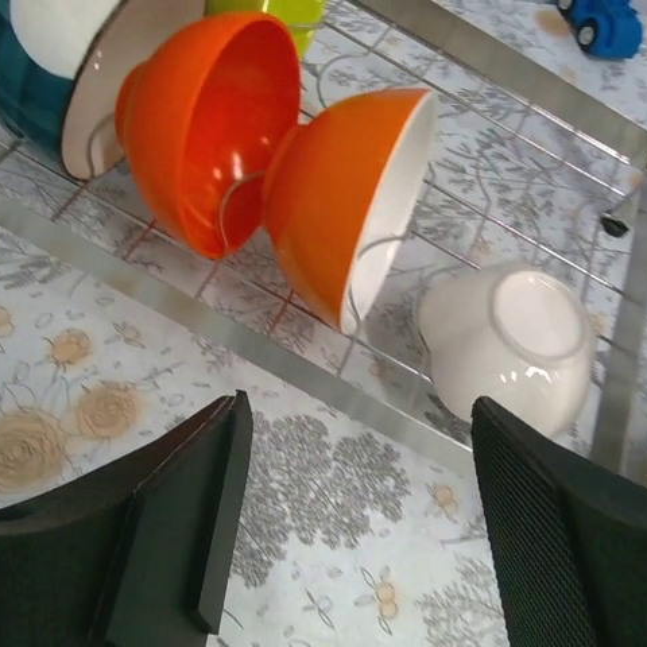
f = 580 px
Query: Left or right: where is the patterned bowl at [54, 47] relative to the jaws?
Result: left
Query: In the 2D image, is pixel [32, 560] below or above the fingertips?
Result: Below
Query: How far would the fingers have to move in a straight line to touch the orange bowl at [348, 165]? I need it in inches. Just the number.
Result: 4.3
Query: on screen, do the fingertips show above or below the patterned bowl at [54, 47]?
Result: Below
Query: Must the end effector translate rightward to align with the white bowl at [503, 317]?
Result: Yep
